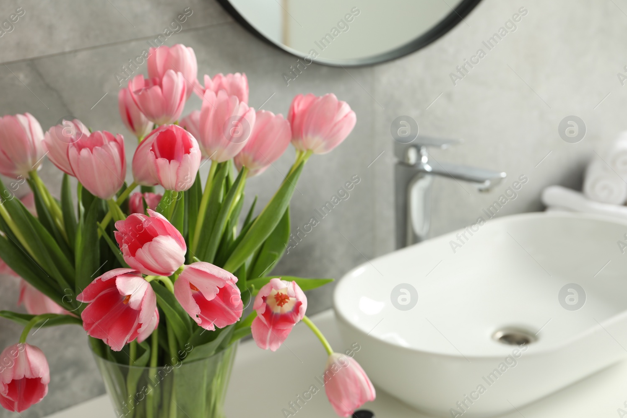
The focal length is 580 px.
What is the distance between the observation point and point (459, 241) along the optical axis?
3.23 ft

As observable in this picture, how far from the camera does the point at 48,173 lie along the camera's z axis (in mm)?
710

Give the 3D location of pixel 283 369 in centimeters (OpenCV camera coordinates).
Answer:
(-4, 24, 86)

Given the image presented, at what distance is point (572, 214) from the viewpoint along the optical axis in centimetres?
106

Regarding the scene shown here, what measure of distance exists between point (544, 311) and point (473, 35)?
0.52m

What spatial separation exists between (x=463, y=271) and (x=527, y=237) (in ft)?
0.56

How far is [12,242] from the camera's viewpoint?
53cm

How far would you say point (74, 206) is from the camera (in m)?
0.74

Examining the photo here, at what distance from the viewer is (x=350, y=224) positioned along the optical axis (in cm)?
101

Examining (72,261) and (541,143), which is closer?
(72,261)

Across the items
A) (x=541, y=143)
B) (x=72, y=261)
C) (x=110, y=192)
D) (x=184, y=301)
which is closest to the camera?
(x=184, y=301)

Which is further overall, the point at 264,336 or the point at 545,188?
the point at 545,188

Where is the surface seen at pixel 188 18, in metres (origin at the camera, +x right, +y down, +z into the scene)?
(-0.16, -0.25, 0.76)

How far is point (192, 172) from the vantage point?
42 centimetres

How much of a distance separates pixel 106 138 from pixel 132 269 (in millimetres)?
135

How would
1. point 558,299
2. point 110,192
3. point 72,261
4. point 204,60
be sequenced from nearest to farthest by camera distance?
point 110,192, point 72,261, point 204,60, point 558,299

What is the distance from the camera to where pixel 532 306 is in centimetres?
95

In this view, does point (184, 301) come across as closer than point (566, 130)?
Yes

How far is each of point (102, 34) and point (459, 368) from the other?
572 mm

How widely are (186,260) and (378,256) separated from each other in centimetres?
60

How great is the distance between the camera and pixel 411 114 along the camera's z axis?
103 centimetres

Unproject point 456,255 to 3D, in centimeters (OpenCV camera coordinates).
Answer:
(24, 8, 98)

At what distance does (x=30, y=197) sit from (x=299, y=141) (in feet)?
1.05
